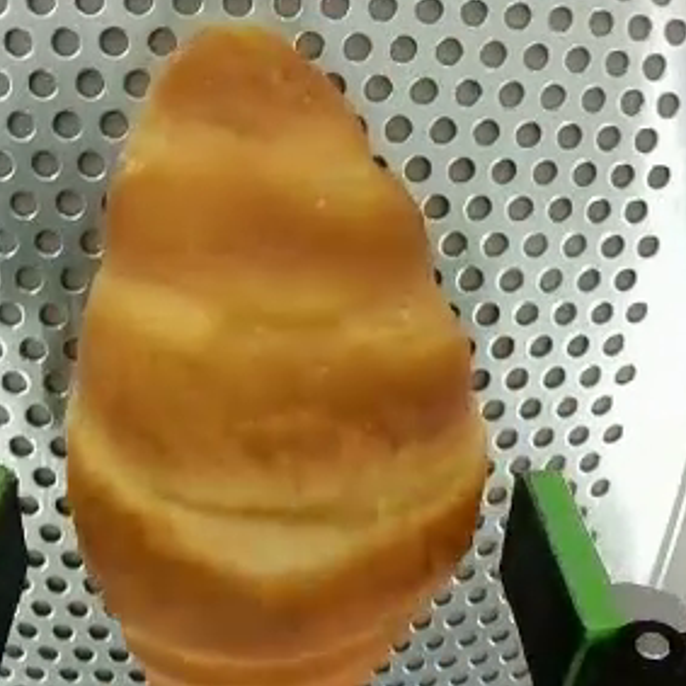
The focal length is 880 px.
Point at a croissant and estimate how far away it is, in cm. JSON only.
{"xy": [267, 374], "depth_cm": 11.7}
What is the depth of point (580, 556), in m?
0.109
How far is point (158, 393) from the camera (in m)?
0.118
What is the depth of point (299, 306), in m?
0.117
